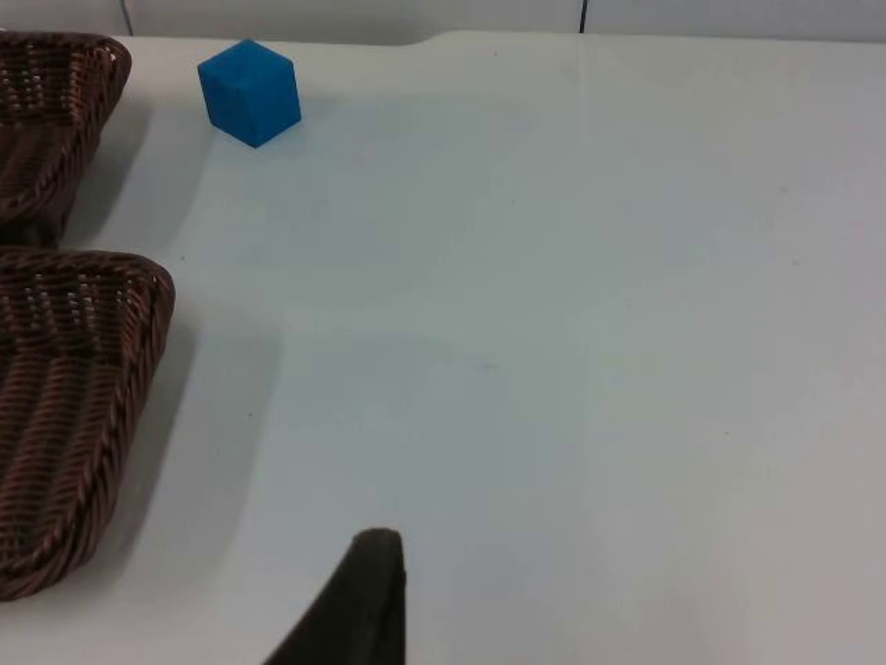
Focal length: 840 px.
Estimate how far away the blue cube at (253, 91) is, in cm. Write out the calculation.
Physical size ≈ 7.2 cm
Opposite edges: (209, 115), (293, 70)
Size in the image = sqrt((293 - 209)^2 + (115 - 70)^2) = 95 px
Distance from the camera = focal length * physical size / size in the image = 840 * 7.2 / 95 = 63.7 cm
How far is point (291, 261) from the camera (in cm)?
55.1
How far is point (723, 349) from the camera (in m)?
0.503
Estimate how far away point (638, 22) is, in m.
0.726
